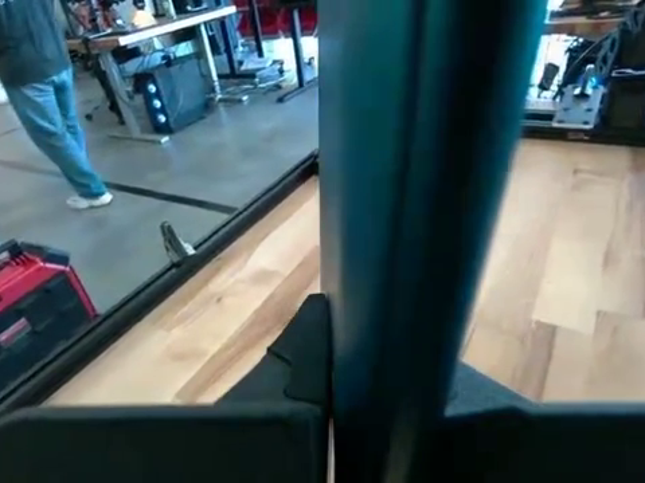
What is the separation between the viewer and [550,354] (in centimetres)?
33.4

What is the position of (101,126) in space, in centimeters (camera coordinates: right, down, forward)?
(-239.2, -124.2, 460.7)

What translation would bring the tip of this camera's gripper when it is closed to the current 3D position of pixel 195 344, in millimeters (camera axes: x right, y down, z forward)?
(-122, 73, 281)

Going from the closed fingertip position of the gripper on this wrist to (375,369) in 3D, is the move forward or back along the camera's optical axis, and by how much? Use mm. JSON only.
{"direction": "back", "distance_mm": 52}

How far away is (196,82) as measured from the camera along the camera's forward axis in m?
4.249

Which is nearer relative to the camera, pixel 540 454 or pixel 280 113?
pixel 540 454

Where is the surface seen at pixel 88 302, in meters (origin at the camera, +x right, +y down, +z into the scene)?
(-0.927, 0.241, 1.677)

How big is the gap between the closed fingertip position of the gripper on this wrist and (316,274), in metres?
0.346

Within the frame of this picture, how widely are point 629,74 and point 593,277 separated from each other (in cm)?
34.3

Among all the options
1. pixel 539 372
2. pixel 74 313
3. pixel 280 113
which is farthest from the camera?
pixel 280 113

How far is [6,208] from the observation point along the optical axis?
3078 millimetres

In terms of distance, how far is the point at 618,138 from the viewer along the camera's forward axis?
609mm

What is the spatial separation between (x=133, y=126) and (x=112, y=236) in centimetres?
194.3

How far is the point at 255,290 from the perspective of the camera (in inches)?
17.55

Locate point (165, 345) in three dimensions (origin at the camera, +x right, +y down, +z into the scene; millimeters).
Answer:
(-144, 96, 393)

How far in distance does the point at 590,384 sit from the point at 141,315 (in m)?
0.389

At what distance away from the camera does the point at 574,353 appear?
0.333 m

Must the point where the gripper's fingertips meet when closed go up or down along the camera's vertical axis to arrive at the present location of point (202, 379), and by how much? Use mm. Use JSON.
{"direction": "down", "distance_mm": 94}

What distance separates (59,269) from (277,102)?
10.943 feet

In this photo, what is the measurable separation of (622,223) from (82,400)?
0.546m

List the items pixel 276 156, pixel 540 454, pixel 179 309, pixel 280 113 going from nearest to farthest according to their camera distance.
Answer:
pixel 540 454 → pixel 179 309 → pixel 276 156 → pixel 280 113

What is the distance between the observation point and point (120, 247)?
2.402 m

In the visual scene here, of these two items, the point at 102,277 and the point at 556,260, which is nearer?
the point at 556,260

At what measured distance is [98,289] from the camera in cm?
208.1

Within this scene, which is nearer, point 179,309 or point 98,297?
point 179,309

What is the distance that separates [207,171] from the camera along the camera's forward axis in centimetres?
319.0

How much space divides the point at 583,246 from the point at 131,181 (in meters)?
3.272
